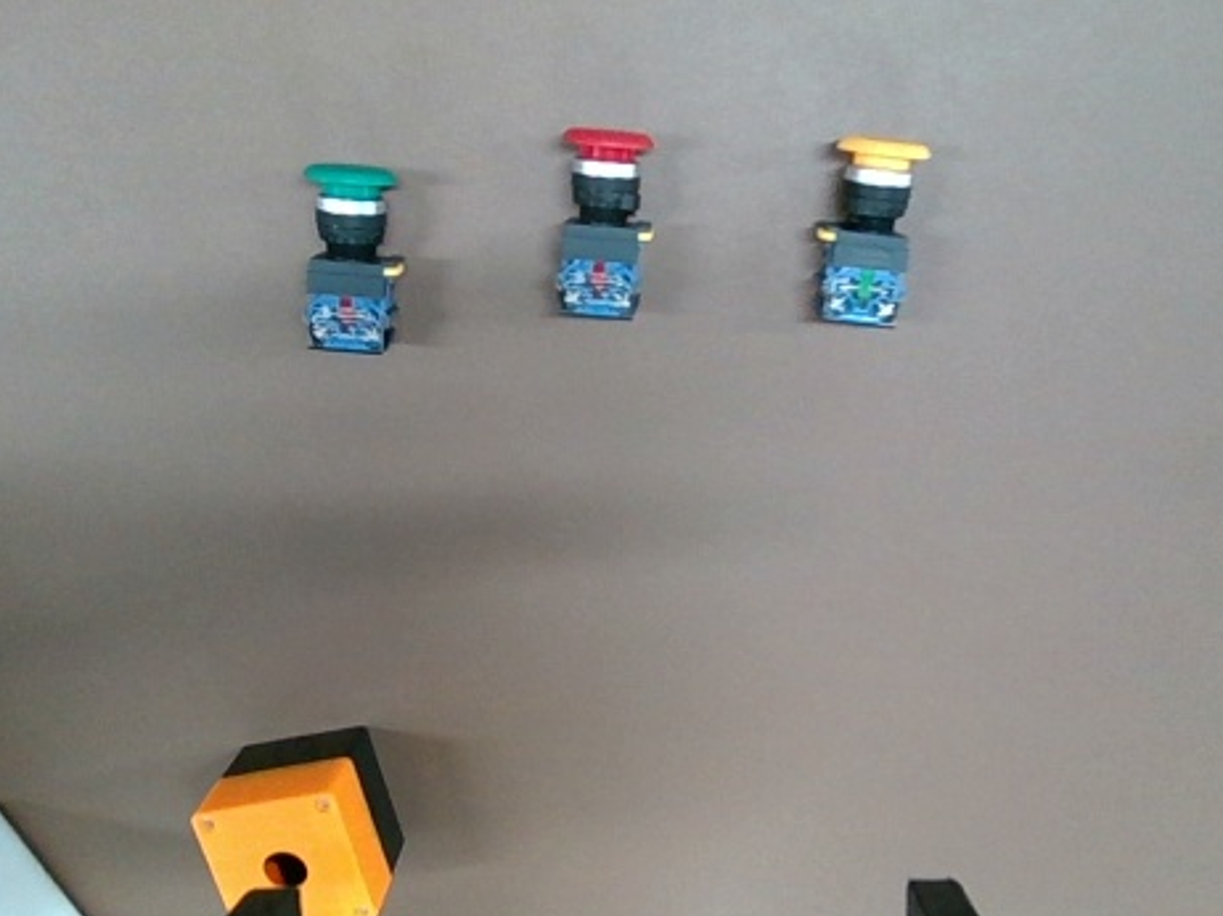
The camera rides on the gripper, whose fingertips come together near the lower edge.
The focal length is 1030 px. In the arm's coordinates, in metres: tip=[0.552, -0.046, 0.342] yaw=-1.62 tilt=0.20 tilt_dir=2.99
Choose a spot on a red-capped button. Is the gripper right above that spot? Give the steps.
Red-capped button: at (599, 141)
Where the gripper would land: (656, 431)
Gap right in the picture ≈ -0.020 m
Gap up in the picture ≈ 0.129 m
Picture right, in the arm's axes = (cos(yaw), sin(yaw)) = (cos(-1.62), sin(-1.62)) = (-0.049, -0.999)
Picture up, in the arm's axes = (-sin(yaw), cos(yaw)) = (0.999, -0.049)
Move = gap right × picture right + gap up × picture up = -0.020 × (-0.049, -0.999) + 0.129 × (0.999, -0.049) = (0.130, 0.014) m
Target = tip + move = (0.552, -0.046) + (0.130, 0.014) = (0.682, -0.032) m
Length of the move = √(0.130² + 0.014²) = 0.131 m
Lined up (within 0.02 m)? 0.131 ≥ 0.02, so no
